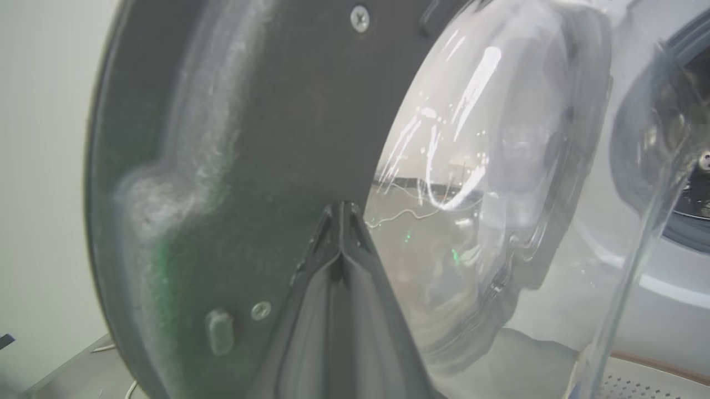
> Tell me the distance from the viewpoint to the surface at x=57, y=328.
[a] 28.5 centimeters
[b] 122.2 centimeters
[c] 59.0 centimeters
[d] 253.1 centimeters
c
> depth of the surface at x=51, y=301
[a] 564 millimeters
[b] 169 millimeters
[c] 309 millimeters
a
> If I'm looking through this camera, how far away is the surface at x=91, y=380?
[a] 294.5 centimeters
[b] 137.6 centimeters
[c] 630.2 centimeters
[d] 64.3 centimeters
d
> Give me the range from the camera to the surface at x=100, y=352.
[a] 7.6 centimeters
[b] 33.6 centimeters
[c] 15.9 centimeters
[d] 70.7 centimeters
d
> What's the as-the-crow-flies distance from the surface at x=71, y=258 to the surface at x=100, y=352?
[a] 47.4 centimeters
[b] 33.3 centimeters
b
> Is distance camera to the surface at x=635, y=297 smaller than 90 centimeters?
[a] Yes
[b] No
a
